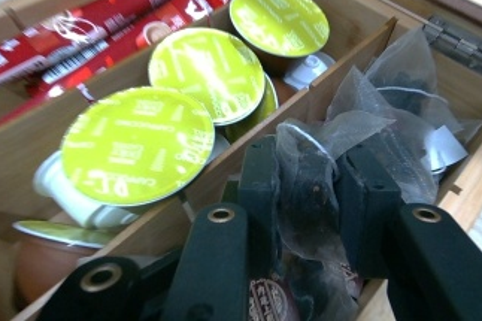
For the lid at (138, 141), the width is 2.0 inches.
